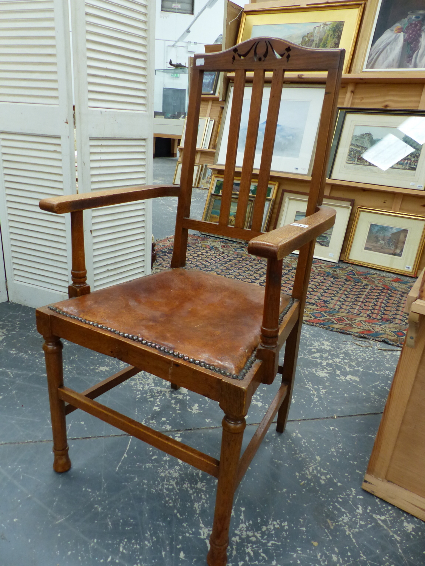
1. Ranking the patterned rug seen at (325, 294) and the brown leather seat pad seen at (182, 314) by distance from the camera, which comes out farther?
the patterned rug
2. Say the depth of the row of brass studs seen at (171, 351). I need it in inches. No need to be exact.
36 in
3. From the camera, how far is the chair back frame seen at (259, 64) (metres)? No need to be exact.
1.17 m
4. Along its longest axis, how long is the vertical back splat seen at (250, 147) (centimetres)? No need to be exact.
40 cm
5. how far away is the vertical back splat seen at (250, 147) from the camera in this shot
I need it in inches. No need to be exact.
48 in
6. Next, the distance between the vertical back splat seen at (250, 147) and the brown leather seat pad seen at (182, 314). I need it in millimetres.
471 mm
